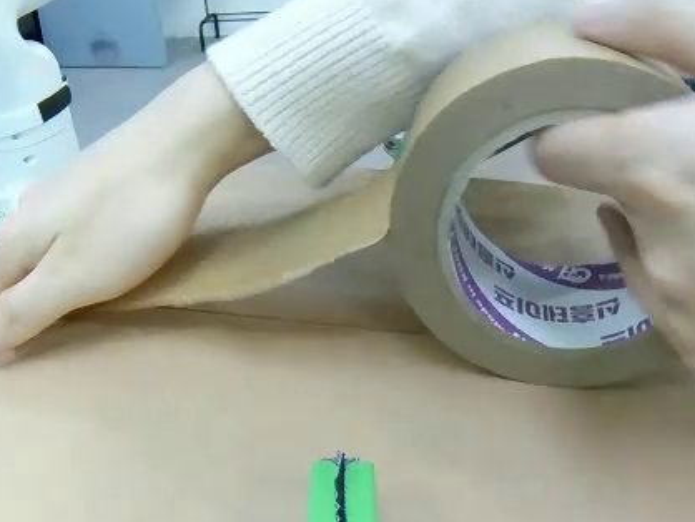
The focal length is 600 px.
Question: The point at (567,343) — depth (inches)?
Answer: around 7.8 in

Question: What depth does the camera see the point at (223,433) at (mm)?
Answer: around 183 mm

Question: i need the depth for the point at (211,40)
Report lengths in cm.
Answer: around 394.8 cm

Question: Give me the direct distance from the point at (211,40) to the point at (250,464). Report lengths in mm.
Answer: around 4202 mm

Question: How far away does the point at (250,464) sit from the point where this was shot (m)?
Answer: around 0.173 m

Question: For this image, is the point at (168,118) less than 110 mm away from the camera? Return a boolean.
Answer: false

